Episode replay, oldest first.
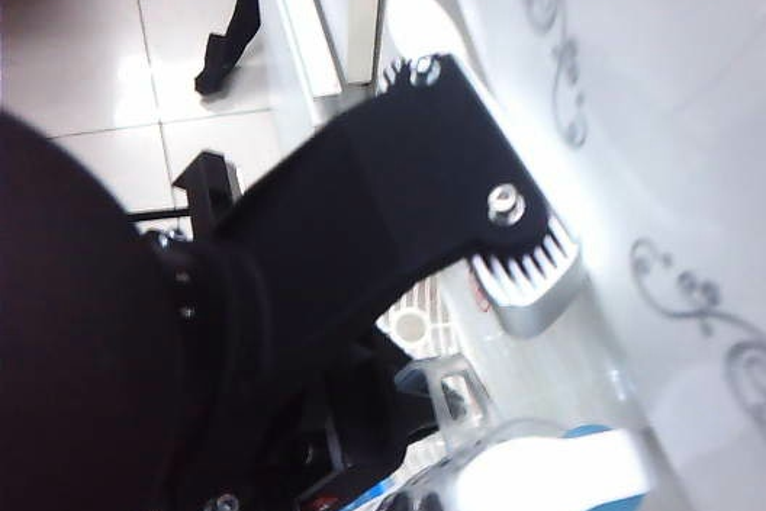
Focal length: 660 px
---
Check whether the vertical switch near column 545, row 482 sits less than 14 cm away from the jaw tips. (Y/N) Y.
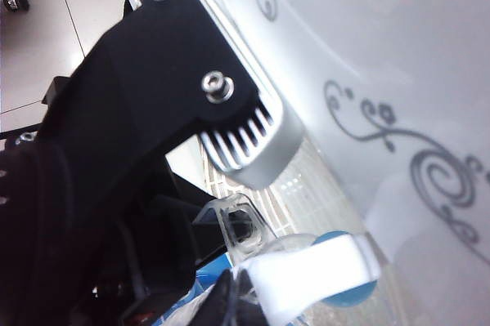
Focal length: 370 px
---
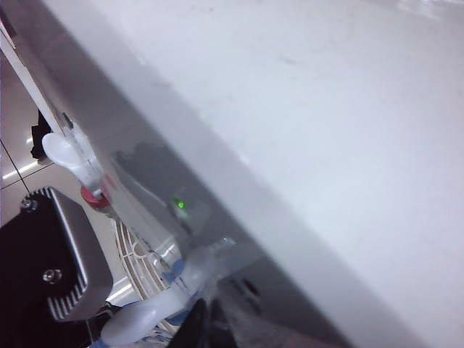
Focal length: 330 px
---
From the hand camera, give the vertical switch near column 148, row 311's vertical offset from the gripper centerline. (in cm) Down 8.6 cm.
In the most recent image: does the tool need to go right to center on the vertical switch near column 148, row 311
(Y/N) N.
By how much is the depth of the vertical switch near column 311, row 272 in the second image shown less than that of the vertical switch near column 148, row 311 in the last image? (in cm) 9.0 cm.
